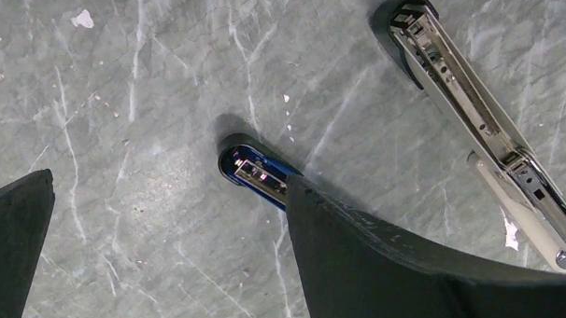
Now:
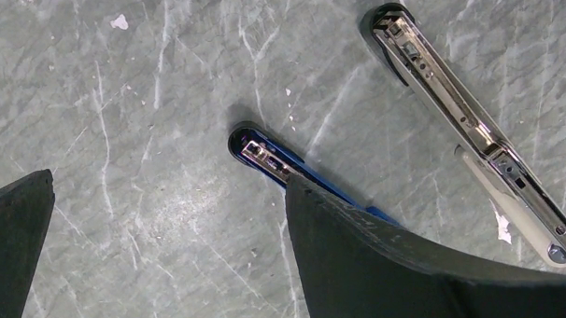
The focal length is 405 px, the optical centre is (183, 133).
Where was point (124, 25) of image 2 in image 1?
[89, 23]
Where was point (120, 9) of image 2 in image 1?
[83, 3]
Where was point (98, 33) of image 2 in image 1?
[57, 32]
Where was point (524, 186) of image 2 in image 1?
[543, 197]
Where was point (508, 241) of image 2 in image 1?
[515, 247]
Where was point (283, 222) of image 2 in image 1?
[278, 239]
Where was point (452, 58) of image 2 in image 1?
[473, 56]
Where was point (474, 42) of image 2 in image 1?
[498, 37]
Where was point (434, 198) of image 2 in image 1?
[442, 207]
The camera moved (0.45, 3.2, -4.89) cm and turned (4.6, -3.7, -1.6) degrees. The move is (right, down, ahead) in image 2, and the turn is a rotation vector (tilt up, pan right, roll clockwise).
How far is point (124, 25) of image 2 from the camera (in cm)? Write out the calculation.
Same point in image 1: (89, 23)
Lens distortion: small
Without the rotation = (89, 23) rotated by (-4.6, 3.7, 1.6) degrees = (120, 56)
Parallax in y = 56 - 25 = 31 px
Pixels from centre = 56 - 133 = -77 px
Depth = (focal length * move down - pixels from centre * move ahead) / parallax = (405 * 3.2 - (-77) * (-4.89)) / 31 = (1296 - 376.53) / 31 = 919.47 / 31 = 29.7 cm
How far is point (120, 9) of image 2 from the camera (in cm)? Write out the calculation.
Same point in image 1: (83, 3)
Lens distortion: small
Without the rotation = (83, 3) rotated by (-4.6, 3.7, 1.6) degrees = (115, 37)
Parallax in y = 37 - 9 = 28 px
Pixels from centre = 37 - 133 = -96 px
Depth = (focal length * move down - pixels from centre * move ahead) / parallax = (405 * 3.2 - (-96) * (-4.89)) / 28 = (1296 - 469.44) / 28 = 826.56 / 28 = 29.5 cm
